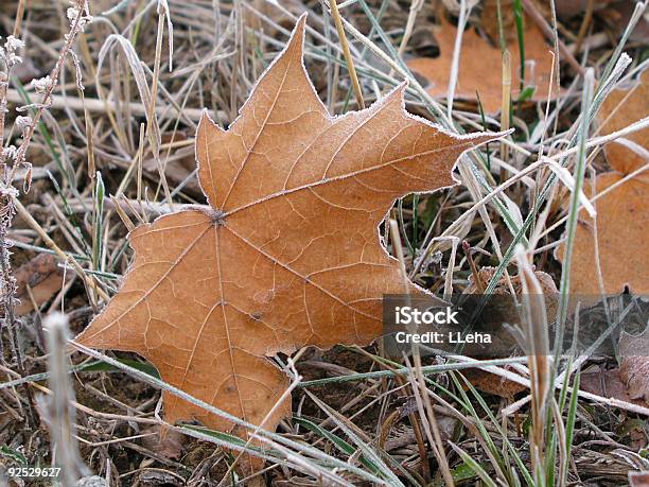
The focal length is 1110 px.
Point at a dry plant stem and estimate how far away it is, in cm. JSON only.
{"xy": [48, 93], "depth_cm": 29.3}
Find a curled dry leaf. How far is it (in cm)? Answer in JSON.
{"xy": [275, 245], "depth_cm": 29.1}
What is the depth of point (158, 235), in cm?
29.0
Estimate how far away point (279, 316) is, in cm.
29.5
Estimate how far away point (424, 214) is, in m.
0.369
